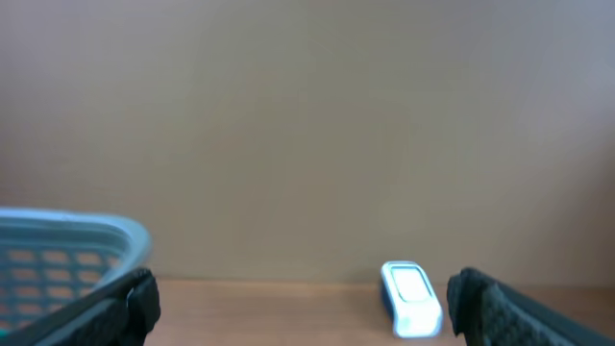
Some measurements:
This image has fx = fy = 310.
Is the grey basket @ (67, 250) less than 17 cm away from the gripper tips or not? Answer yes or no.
no
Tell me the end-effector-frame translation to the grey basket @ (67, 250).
left: 26.3 cm, down: 15.2 cm, forward: 19.5 cm
